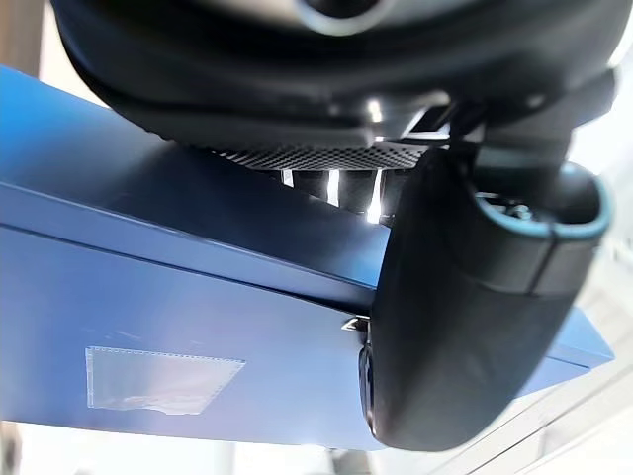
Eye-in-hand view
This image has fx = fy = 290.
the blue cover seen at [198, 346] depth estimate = 91 millimeters
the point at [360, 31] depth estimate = 39 millimeters
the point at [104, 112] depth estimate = 78 millimeters
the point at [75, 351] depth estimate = 88 millimeters
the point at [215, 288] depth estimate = 74 millimeters
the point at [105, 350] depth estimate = 89 millimeters
